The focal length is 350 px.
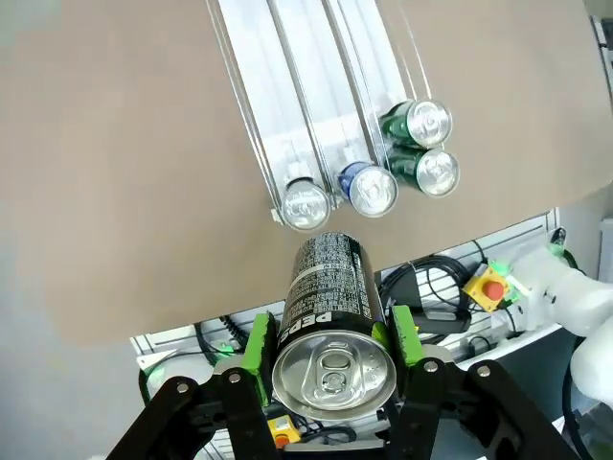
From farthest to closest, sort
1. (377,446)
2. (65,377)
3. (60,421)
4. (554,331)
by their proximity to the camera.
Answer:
(60,421) > (65,377) > (554,331) > (377,446)

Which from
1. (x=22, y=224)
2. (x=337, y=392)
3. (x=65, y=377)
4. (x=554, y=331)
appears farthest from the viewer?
(x=65, y=377)

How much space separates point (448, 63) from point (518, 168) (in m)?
0.21

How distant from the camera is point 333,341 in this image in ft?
0.44

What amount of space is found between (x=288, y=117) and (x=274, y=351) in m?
0.38

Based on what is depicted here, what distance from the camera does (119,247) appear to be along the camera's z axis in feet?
1.65

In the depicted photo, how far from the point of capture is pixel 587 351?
38.7cm

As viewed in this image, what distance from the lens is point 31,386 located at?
1.26m

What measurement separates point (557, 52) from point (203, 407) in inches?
27.82

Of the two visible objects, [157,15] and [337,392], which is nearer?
[337,392]

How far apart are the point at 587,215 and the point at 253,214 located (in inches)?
38.68

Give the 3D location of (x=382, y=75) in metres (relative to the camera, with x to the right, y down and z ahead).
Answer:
(0.109, -0.222, 0.447)

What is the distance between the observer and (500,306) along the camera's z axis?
66.7 centimetres

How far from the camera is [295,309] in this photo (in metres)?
0.16

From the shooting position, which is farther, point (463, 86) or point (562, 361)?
point (562, 361)

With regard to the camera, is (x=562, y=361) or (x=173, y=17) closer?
(x=173, y=17)

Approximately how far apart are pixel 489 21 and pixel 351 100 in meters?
0.28

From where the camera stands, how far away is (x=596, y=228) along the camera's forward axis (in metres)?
0.83

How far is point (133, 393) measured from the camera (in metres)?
1.25

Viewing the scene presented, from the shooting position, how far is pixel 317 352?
0.13 metres

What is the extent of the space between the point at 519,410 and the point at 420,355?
0.04m

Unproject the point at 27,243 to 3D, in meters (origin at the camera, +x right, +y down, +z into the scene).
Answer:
(-0.512, 0.020, 0.492)

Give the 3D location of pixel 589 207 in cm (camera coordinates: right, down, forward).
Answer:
(86.2, -7.7, 80.0)
